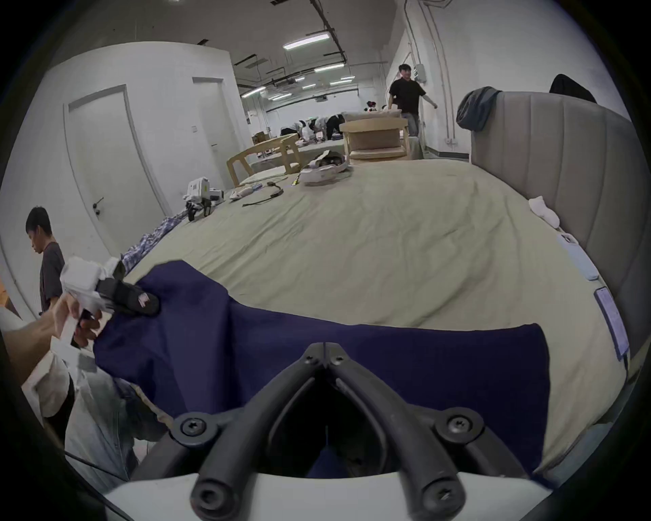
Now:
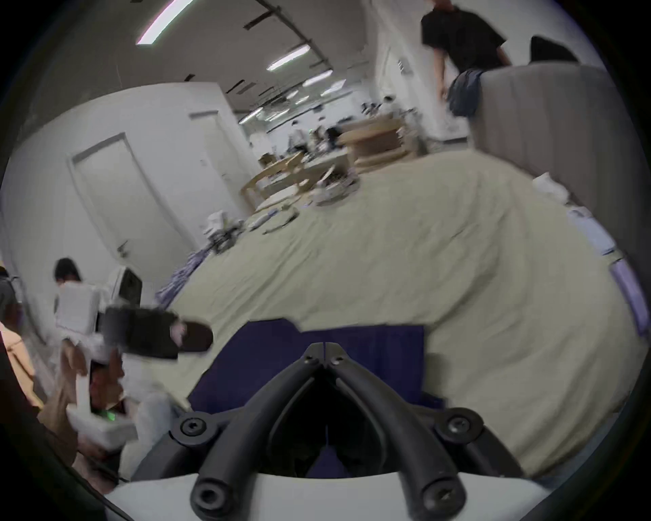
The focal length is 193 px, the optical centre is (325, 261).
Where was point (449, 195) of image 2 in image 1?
[444, 197]
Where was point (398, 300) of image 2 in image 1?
[385, 287]
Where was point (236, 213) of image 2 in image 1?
[219, 185]
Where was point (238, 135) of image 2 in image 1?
[238, 108]
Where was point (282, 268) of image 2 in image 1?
[259, 240]
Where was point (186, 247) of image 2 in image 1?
[161, 212]
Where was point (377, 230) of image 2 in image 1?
[366, 216]
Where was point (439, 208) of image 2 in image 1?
[433, 207]
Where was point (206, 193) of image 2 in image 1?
[192, 160]
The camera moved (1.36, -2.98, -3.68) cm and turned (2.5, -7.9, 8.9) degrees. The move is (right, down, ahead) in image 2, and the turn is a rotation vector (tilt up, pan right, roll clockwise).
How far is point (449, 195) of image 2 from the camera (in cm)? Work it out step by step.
Same point in image 1: (444, 197)
Lens distortion: too large to triangulate
Depth by eye ≈ 46.8 cm
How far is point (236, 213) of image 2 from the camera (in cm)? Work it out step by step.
Same point in image 1: (219, 185)
Lens distortion: too large to triangulate
Depth by eye ≈ 288.1 cm
